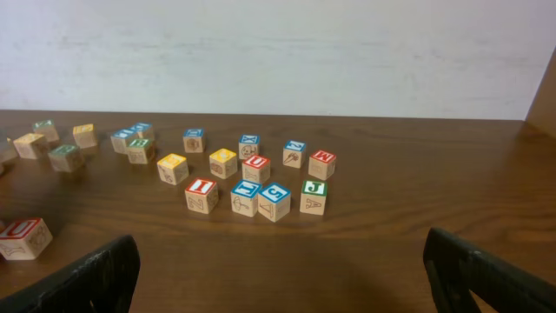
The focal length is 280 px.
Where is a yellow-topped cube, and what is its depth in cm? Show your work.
Location: (222, 160)
Opposite edges: (223, 149), (223, 178)
Apparent size = 178 - 149 = 29 px
Actual size ≈ 4.3 cm
Distance = focal length · actual size / apparent size = 280 · 4.3 / 29 = 41.5 cm
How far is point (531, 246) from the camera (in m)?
0.310
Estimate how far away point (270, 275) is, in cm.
27.6
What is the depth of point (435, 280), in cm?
9.0
